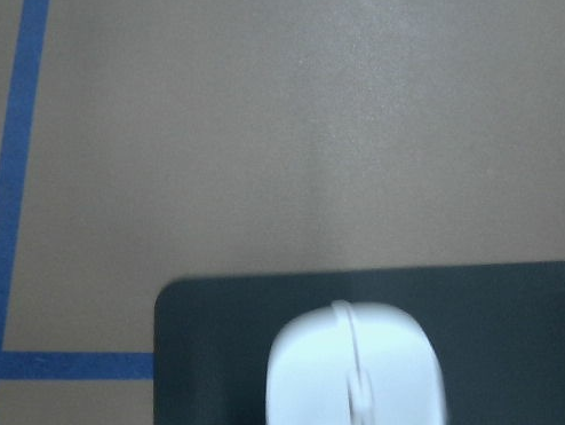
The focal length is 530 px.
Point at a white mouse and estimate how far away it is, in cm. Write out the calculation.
Position in the image: (356, 412)
Opposite edges: (267, 391), (443, 391)
Span in pixels = 443 - 267 = 176 px
True span ≈ 5.5 cm
Depth = focal length · true span / span in pixels = 530 · 5.5 / 176 = 16.6 cm
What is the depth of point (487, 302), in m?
0.24
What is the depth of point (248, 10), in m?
0.24
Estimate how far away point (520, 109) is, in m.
0.27
